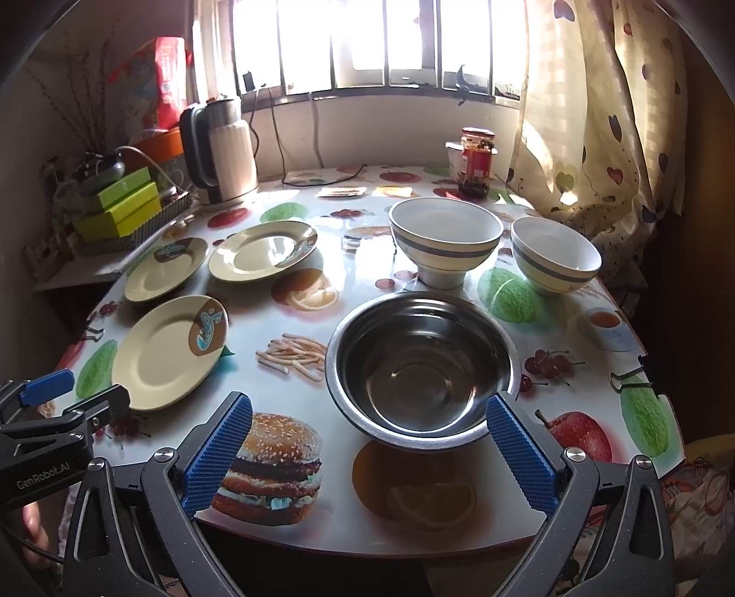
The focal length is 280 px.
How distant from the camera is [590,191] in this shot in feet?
1.49

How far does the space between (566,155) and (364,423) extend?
0.67m

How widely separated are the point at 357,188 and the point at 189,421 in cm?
50.5

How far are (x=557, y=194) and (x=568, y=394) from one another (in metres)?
0.54

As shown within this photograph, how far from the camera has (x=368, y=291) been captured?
0.29 meters

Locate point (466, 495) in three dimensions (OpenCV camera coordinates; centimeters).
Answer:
(6.2, 11.4, 14.0)

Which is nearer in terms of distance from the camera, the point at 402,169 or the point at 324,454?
the point at 324,454

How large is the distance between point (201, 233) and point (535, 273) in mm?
511

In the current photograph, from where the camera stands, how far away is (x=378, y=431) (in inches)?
5.50

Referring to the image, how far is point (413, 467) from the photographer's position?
0.521 ft

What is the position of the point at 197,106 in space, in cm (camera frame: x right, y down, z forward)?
(-31.0, -37.7, 34.3)

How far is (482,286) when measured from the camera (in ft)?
0.94

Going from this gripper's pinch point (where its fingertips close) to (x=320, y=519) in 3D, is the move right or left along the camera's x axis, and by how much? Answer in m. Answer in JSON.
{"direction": "left", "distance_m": 0.029}

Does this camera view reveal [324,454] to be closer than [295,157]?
Yes

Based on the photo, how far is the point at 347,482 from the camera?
0.504 ft

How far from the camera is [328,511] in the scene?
0.14m

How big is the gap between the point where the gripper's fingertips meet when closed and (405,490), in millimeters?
78

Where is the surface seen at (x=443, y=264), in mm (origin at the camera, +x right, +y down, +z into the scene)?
(66, -41, 236)

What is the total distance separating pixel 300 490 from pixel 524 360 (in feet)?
0.66

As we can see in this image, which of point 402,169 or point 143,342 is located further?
point 402,169

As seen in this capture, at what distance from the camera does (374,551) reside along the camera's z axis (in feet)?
0.39

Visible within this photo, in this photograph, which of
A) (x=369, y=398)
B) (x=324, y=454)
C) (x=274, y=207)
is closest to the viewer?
(x=324, y=454)

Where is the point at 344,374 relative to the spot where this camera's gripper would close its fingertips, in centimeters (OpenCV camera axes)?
(-1.5, 0.4, 5.0)

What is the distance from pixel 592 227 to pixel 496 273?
0.45 metres

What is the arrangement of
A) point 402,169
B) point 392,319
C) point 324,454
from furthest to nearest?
1. point 402,169
2. point 392,319
3. point 324,454

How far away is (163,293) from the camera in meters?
0.28

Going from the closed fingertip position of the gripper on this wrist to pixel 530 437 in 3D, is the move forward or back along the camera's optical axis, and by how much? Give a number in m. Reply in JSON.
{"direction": "back", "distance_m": 0.056}
